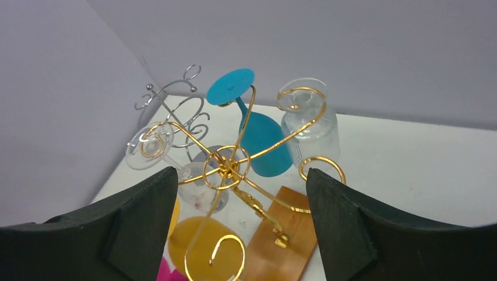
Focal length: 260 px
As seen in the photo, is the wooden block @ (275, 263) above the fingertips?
No.
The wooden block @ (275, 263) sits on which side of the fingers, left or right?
Right.
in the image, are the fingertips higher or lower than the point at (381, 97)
Lower.
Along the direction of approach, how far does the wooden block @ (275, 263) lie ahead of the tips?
5.0 centimetres.
